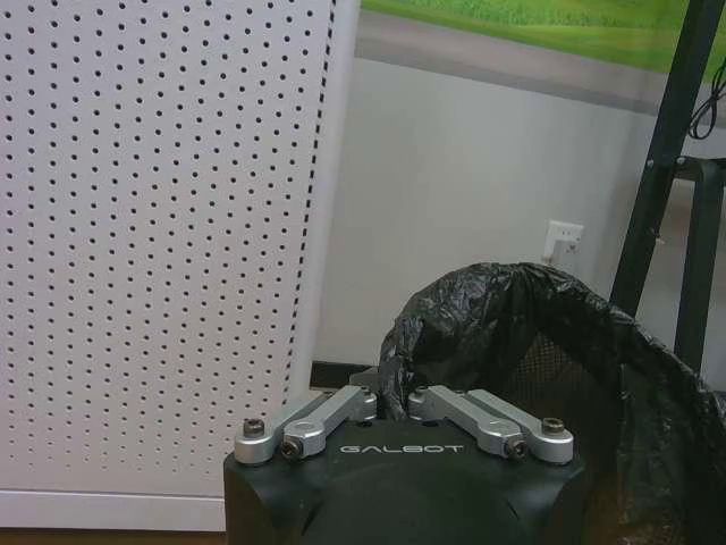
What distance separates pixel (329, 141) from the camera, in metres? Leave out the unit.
0.424

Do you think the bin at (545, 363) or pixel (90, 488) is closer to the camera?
bin at (545, 363)

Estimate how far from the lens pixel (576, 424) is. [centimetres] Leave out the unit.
29.3

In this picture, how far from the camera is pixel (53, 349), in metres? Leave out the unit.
0.419

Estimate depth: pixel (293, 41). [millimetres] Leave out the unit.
390

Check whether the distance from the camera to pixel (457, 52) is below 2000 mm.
yes

